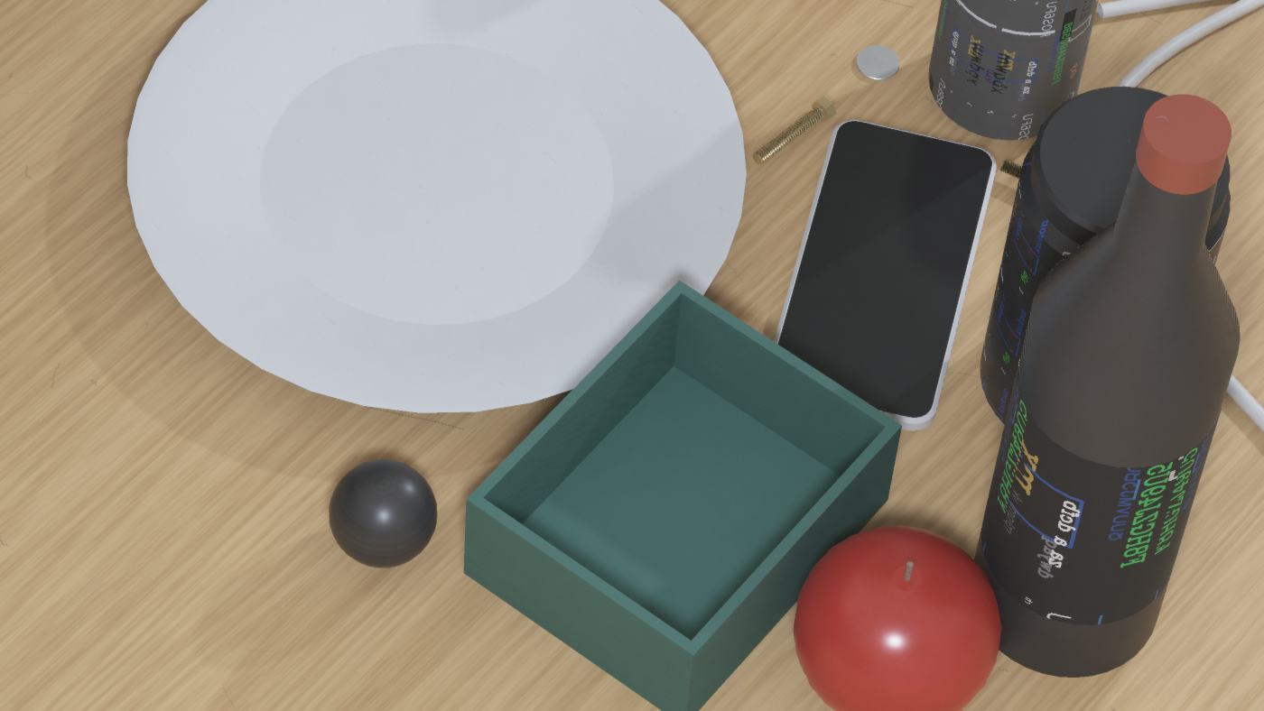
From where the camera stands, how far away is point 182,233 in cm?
169.4

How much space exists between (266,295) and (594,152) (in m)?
0.159

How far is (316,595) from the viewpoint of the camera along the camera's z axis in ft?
5.300

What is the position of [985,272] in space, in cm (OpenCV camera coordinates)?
(14.9, -3.5, 172.3)

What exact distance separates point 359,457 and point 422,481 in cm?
5.4

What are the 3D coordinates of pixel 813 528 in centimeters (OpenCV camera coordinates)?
(7.0, 6.7, 158.7)

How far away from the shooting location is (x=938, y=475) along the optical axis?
5.457ft

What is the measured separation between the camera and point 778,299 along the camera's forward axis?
1.710m

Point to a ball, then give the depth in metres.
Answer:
(383, 513), 1.592 metres

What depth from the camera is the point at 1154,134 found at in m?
1.385

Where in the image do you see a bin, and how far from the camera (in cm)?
(679, 500), 164.6 cm

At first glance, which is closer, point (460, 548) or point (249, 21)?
point (460, 548)

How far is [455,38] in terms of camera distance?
5.823 ft

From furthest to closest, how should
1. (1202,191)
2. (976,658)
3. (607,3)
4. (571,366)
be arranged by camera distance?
(607,3) → (571,366) → (976,658) → (1202,191)

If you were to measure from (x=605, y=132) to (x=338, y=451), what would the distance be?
7.73 inches

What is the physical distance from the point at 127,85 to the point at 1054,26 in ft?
1.299

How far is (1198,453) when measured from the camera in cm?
150.4

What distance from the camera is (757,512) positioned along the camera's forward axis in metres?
1.645

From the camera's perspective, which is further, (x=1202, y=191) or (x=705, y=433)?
(x=705, y=433)
